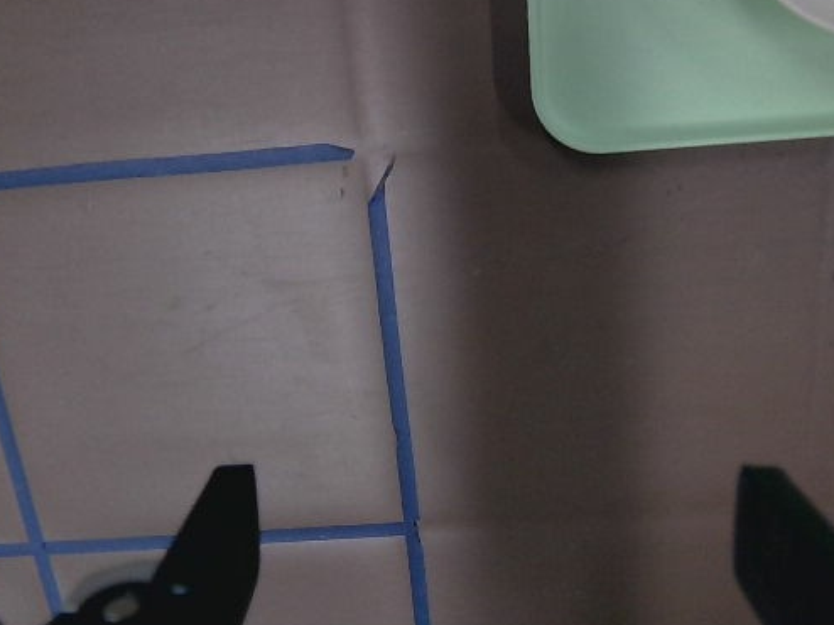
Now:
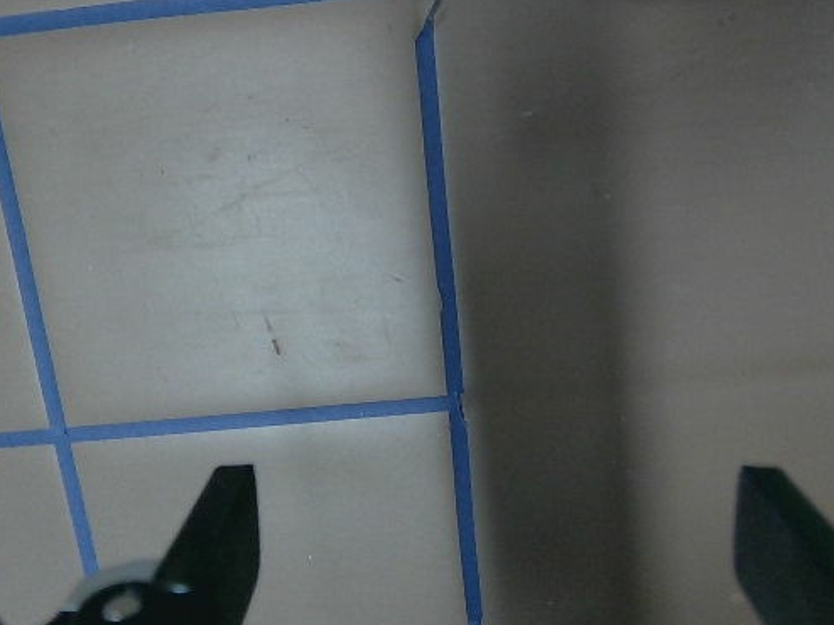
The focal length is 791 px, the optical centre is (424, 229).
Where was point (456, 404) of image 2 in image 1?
[413, 530]
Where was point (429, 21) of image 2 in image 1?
[381, 186]
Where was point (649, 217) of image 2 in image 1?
[597, 367]
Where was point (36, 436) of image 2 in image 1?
[15, 548]
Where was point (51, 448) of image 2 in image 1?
[30, 559]
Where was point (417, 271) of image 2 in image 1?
[373, 411]
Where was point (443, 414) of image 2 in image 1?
[400, 539]
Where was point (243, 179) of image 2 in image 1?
[203, 327]
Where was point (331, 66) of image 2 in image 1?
[286, 226]
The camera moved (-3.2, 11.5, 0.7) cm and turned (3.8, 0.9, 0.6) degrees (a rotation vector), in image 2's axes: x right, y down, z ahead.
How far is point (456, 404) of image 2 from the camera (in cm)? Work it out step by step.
Match in image 1: (413, 530)
Lens distortion: small
With the camera's turn undone = (413, 530) rotated by (-3.8, -0.9, -0.6) degrees = (404, 592)
Disparity in y = 592 - 404 = 188 px
Pixels from centre = 592 - 229 = 363 px
Depth = (focal length · move down - pixels from centre · move ahead) / disparity = (791 · 11.5 - 363 · 0.7) / 188 = (9096.5 - 254.1) / 188 = 8842.4 / 188 = 47.0 cm
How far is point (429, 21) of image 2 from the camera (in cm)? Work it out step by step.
Match in image 1: (381, 186)
Lens distortion: small
With the camera's turn undone = (381, 186) rotated by (-3.8, -0.9, -0.6) degrees = (368, 239)
Disparity in y = 239 - 21 = 218 px
Pixels from centre = 239 - 229 = 10 px
Depth = (focal length · move down - pixels from centre · move ahead) / disparity = (791 · 11.5 - 10 · 0.7) / 218 = (9096.5 - 7) / 218 = 9089.5 / 218 = 41.7 cm
